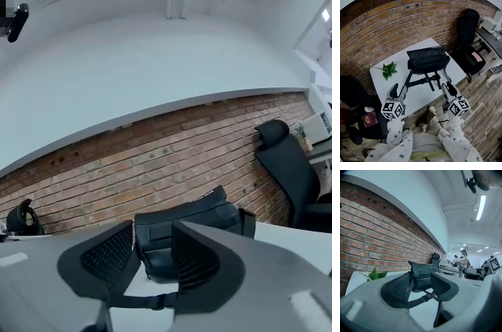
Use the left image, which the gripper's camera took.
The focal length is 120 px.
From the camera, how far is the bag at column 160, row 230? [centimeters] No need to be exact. 33 cm.
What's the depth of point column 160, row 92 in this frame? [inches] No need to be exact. 25 in.
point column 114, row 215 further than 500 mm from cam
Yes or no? Yes.
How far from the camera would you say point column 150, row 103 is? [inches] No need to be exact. 24 in.
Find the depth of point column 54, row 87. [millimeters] 581 mm.
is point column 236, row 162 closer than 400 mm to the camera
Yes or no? No.
